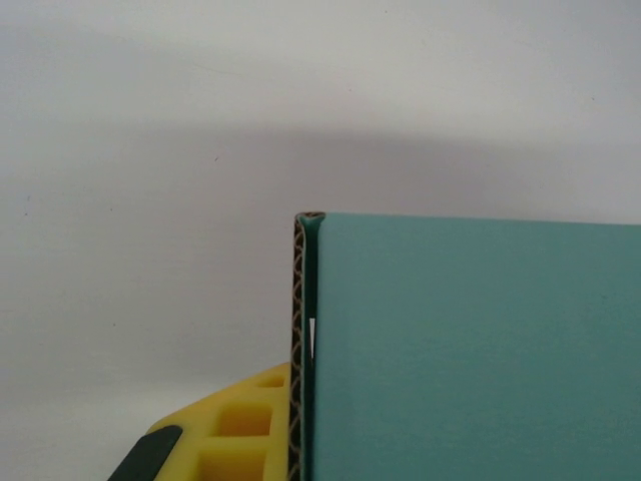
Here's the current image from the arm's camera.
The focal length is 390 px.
**Question:** Range to the surface at x=604, y=168? In cm, please.
**Answer:** 32.4 centimeters

**Question:** What's the depth to the surface at x=201, y=372? In cm, please.
**Answer:** 17.9 centimeters

**Question:** From where this photo was taken, how far away is the surface at x=116, y=391? In cm, please.
**Answer:** 16.6 centimeters

**Question:** The surface at x=134, y=93 vs the surface at x=388, y=57: is the first one nearer the camera? Reply YES or NO.
**Answer:** YES

**Question:** I'd like the distance from the camera to the surface at x=281, y=154. In cm, please.
**Answer:** 23.2 centimeters

**Question:** How far is the surface at x=69, y=90 from where the picture was taken? In cm, please.
**Answer:** 20.5 centimeters

